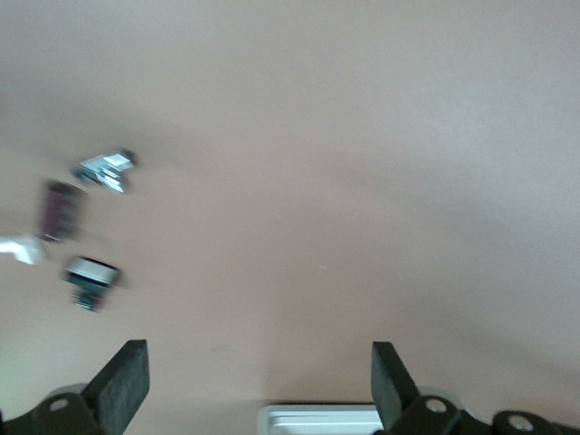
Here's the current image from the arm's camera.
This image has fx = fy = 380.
(1) Depth to the point at x=513, y=127, please. I need it in cm.
Solution: 40.0 cm
(2) Which one is farther, camera-wise: the point at x=83, y=291 or the point at x=48, y=96?
Solution: the point at x=83, y=291
(3) How far apart, point to point, are the point at x=513, y=127 and the point at x=399, y=165, in cm?
Solution: 12.3 cm
(4) How far does the point at x=223, y=112 lie from the point of view of this shot, in cm?
Solution: 38.7 cm
(5) how far apart the point at x=40, y=33 and the point at x=48, y=96
I need it in cm.
Solution: 5.7 cm
(6) What's the range from the camera to the point at x=399, y=165, in cm?
Solution: 41.1 cm
(7) What's the distance to the point at x=273, y=239 from the camera position, in cm?
Solution: 43.8 cm
